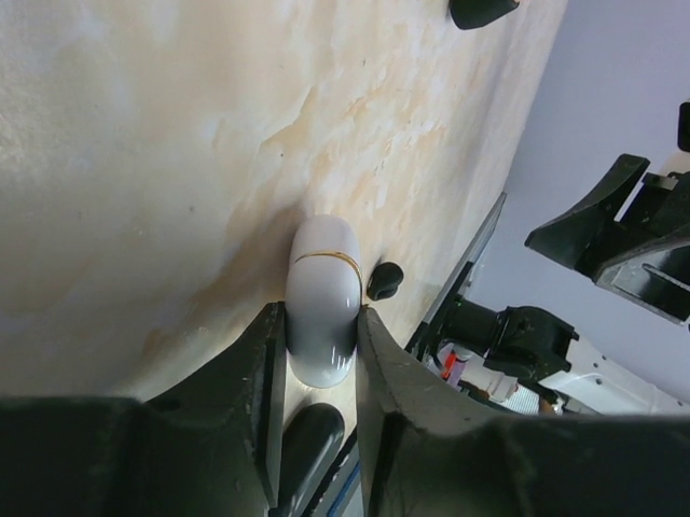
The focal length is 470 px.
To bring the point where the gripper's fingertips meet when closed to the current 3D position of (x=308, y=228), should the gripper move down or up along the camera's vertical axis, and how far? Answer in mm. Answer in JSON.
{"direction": "up", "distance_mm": 29}

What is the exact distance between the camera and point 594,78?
2.267 feet

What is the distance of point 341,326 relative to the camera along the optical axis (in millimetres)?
133

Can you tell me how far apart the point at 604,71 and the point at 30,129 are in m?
0.78

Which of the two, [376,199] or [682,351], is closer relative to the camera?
[376,199]

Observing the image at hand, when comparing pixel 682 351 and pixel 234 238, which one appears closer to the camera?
pixel 234 238

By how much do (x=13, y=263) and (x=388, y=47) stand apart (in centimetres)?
14.5

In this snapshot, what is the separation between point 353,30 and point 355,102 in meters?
0.03

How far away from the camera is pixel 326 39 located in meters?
0.13

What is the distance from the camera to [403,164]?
0.24 m

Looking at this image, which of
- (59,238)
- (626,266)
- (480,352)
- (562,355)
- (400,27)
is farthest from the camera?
(480,352)

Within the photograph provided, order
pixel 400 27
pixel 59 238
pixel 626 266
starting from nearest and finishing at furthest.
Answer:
pixel 59 238
pixel 400 27
pixel 626 266

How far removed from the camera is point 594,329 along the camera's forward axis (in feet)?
2.96

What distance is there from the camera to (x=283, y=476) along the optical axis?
214 mm

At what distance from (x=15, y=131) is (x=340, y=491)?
464 mm

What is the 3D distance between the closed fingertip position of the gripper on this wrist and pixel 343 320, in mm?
18

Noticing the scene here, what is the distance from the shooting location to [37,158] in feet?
0.23

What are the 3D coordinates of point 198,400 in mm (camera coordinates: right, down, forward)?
(-24, 23, 76)

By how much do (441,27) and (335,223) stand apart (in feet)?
0.41

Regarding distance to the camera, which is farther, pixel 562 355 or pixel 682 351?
pixel 682 351

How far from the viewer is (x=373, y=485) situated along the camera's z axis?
9.9 cm

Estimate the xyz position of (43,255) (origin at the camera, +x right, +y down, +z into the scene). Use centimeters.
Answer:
(-5.2, 0.0, 7.7)

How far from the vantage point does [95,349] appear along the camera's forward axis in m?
0.10

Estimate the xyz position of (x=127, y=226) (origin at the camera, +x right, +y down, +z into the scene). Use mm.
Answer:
(-44, -6, 91)

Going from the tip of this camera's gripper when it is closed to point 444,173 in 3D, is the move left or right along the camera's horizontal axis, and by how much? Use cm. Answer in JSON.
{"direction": "right", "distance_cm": 8.0}

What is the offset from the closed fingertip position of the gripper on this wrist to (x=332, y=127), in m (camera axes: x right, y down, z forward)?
(0.004, -0.063, 0.006)

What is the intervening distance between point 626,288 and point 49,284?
0.33 m
